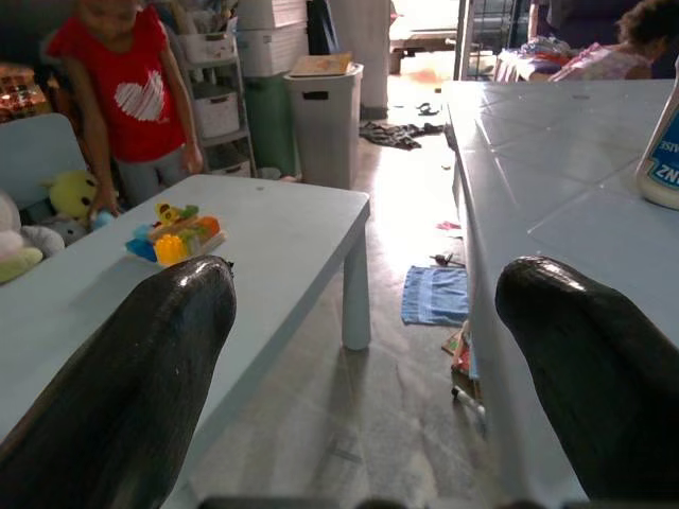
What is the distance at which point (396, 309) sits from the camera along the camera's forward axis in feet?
4.266

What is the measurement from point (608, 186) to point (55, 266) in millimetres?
843

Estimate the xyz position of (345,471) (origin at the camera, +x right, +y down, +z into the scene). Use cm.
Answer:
(0.6, 44.0, 88.2)

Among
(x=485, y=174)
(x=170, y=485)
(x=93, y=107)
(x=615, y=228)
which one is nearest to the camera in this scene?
(x=170, y=485)

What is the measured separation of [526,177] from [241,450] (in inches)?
32.53

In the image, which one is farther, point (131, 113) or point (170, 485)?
point (131, 113)

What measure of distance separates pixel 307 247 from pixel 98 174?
64.4 centimetres

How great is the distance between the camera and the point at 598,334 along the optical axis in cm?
7.0

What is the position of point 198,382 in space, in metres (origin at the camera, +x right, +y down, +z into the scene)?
(-0.027, 0.024, 0.082)

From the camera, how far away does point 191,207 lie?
80.0cm

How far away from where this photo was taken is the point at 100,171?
1073 millimetres

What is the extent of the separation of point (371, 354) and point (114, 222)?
0.693m

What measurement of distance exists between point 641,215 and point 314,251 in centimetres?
55.1

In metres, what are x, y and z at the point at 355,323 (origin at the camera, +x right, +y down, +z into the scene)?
(0.035, 0.179, 1.141)

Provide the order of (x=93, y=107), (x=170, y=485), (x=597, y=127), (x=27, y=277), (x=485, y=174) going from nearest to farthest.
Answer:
(x=170, y=485)
(x=485, y=174)
(x=597, y=127)
(x=27, y=277)
(x=93, y=107)

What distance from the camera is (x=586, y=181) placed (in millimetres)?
338

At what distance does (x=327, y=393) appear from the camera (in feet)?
3.416

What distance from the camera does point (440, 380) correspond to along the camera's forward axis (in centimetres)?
107.6

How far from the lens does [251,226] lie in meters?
0.854

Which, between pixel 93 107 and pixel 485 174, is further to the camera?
pixel 93 107

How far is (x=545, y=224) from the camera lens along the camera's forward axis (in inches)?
10.95

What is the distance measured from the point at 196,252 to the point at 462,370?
68.6cm

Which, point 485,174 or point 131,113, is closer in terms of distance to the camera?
point 485,174
